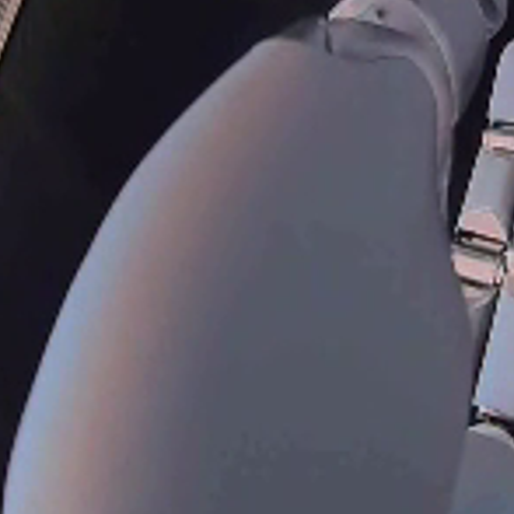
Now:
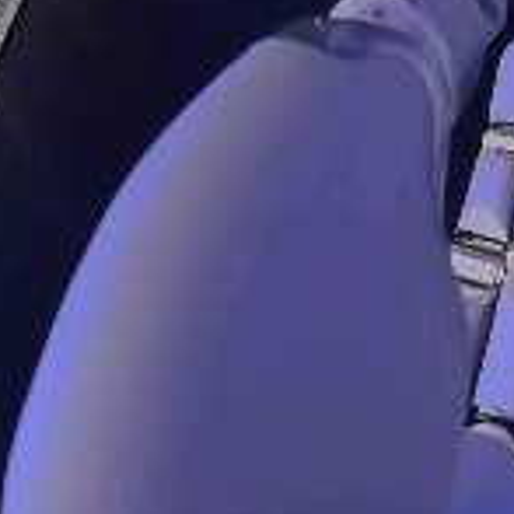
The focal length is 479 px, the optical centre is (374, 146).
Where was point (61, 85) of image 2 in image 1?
[68, 72]
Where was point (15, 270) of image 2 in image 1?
[29, 259]
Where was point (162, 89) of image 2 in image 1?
[170, 67]
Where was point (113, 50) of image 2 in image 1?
[119, 33]
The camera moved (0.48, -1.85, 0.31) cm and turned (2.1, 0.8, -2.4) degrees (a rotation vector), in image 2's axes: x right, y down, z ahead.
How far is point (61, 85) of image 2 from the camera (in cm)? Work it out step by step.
Same point in image 1: (68, 72)
Lens distortion: too large to triangulate
Estimated depth ≈ 93.4 cm
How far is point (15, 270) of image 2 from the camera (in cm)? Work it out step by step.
Same point in image 1: (29, 259)
Lens distortion: too large to triangulate
Estimated depth ≈ 82.8 cm
